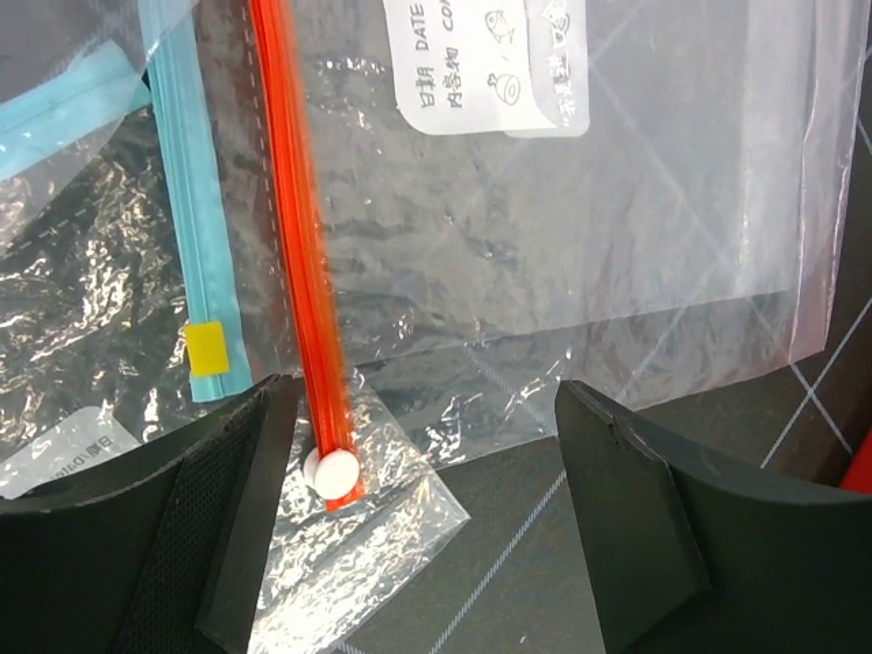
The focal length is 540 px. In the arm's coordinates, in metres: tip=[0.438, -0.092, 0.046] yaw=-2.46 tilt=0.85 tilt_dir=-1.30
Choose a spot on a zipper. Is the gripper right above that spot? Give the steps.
Zipper: pixel (173, 64)
Going straight down, the gripper lands at: (387, 375)
Offset right in the picture: about -0.060 m
Offset up in the picture: about 0.087 m
Picture right, in the arm's axes = (cos(yaw), sin(yaw)) = (cos(-2.46), sin(-2.46)) = (-0.777, -0.630)
Picture up, in the arm's axes = (-sin(yaw), cos(yaw)) = (0.630, -0.777)
Move = offset right * picture right + offset up * picture up = -0.060 * (-0.777, -0.630) + 0.087 * (0.630, -0.777) = (0.101, -0.030) m
New position = tip + move = (0.438, -0.092) + (0.101, -0.030) = (0.539, -0.122) m
Length of the move = sqrt(0.101^2 + (-0.030)^2) = 0.105 m
Lined up (within 0.02 m)? 0.105 >= 0.02, so no
